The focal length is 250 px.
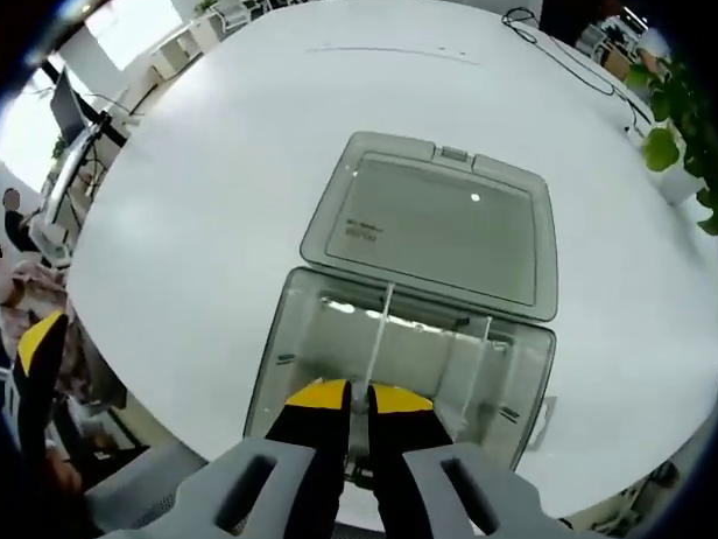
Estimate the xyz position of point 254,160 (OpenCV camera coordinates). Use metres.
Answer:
(-0.108, -0.113, 0.221)

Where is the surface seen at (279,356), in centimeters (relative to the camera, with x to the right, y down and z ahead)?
(-4.7, 5.1, 13.4)

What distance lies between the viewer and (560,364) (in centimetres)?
13.5

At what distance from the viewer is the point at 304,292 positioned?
0.471ft

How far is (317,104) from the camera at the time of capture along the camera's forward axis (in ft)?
0.775

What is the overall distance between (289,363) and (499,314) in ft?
0.442

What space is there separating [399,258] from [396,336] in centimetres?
5.3

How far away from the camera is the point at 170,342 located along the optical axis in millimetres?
178

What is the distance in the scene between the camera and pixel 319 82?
0.252 meters

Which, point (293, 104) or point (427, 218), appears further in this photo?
point (293, 104)

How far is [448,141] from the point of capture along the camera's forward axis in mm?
200

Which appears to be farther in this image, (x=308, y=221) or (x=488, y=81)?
(x=488, y=81)

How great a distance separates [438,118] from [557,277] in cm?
19.0

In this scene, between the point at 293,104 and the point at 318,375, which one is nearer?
the point at 318,375

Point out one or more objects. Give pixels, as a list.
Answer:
- open clear plastic box (287,343)
- thin clear divider (377,330)

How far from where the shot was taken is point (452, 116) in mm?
210

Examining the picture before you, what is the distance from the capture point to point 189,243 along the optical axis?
8.04 inches

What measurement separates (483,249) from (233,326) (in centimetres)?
19.0
